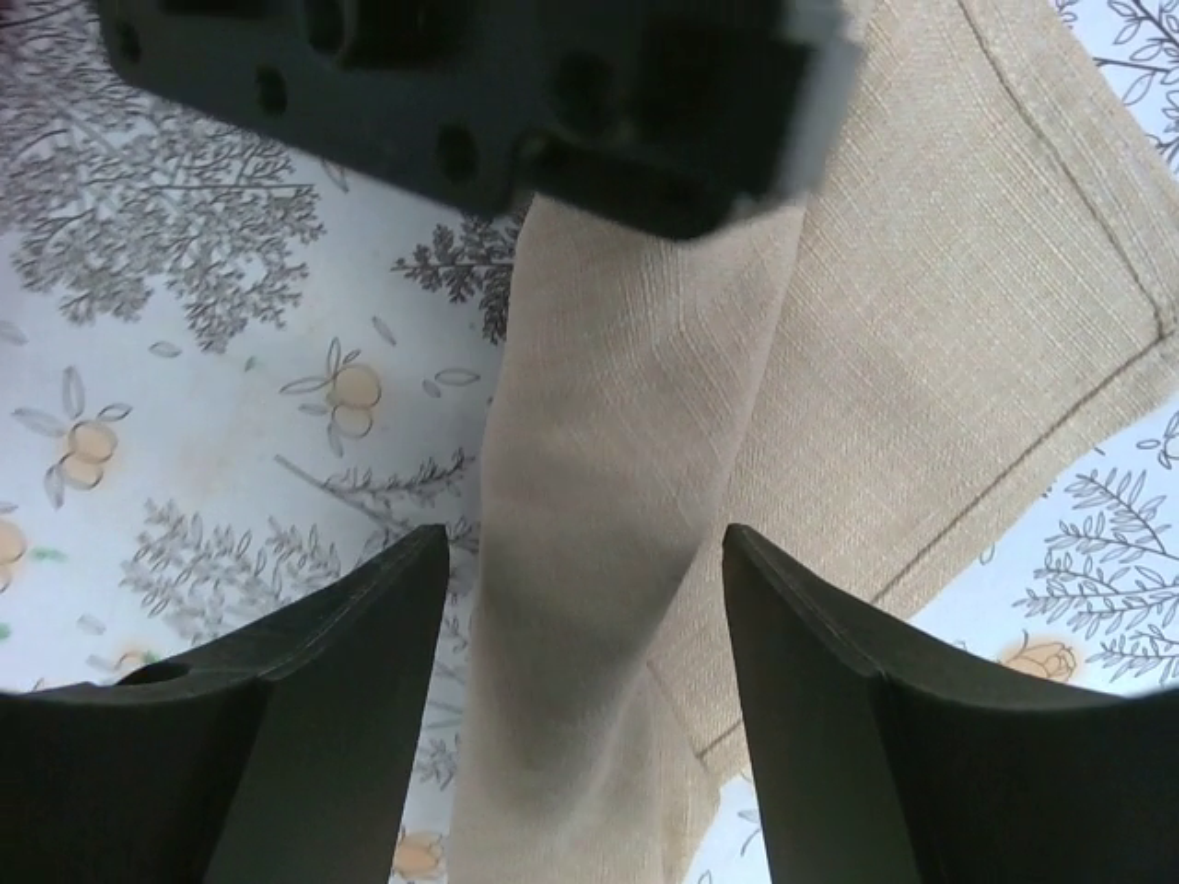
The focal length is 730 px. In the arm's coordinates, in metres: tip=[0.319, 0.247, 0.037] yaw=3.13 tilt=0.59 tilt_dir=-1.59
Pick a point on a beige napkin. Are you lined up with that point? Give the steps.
Beige napkin: pixel (861, 376)
Going straight down, the gripper lands at: (583, 543)
Offset right in the image ≈ 0.061 m
Offset up in the image ≈ 0.032 m
Image right, in the arm's axes = (cos(yaw), sin(yaw)) = (cos(3.13), sin(3.13)) = (-1.000, 0.012)
Image up, in the arm's axes = (-sin(yaw), cos(yaw)) = (-0.012, -1.000)
Move = offset right · image right + offset up · image up = 0.061 · (-1.000, 0.012) + 0.032 · (-0.012, -1.000) = (-0.061, -0.031) m
Goal = tip + move = (0.319, 0.247) + (-0.061, -0.031) = (0.258, 0.216) m
Distance to move = √((-0.061)² + (-0.031)²) = 0.068 m
Lined up (within 0.02 m)? 0.068 ≥ 0.02, so no
